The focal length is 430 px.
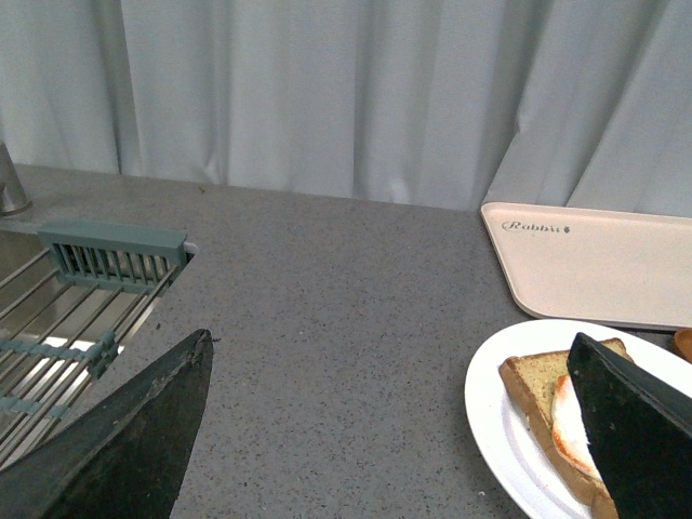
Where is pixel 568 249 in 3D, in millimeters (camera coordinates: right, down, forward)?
(310, -23, 599)

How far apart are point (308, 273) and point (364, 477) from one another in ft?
0.854

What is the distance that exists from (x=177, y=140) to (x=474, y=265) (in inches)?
19.37

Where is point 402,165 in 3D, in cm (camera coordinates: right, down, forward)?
(8.6, -15.1, 65.5)

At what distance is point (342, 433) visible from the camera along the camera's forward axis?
0.333m

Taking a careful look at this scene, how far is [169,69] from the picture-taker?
2.034 feet

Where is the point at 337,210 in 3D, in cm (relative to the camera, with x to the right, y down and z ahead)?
(-1.2, -8.5, 66.2)

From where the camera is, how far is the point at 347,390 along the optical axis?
368 mm

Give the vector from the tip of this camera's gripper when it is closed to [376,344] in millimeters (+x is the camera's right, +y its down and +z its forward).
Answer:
(21, 55, 317)

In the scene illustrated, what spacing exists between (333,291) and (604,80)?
45.8 centimetres

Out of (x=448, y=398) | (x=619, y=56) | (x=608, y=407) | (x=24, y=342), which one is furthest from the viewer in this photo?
(x=619, y=56)

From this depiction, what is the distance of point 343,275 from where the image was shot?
20.27 inches

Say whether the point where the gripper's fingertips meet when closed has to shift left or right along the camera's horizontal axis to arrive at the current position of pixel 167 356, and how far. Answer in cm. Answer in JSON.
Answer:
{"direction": "left", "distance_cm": 4.5}

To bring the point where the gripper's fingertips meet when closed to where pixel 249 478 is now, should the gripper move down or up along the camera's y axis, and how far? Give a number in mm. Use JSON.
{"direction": "down", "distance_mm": 127}

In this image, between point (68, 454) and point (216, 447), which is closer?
point (68, 454)

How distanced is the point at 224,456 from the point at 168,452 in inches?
10.23

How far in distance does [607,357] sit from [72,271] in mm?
657

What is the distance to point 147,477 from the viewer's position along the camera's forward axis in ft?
0.241

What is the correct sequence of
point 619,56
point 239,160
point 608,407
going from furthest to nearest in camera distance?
1. point 239,160
2. point 619,56
3. point 608,407

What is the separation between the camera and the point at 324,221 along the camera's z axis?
62.9 centimetres

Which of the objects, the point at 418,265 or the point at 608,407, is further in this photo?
the point at 418,265

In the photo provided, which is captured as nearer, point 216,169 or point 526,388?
point 526,388

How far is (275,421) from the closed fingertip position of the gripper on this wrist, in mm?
266

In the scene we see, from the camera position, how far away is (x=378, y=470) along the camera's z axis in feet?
1.013

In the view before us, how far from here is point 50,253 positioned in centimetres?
58.1

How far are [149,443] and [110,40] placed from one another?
28.65 inches

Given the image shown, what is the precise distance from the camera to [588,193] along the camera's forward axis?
25.78 inches
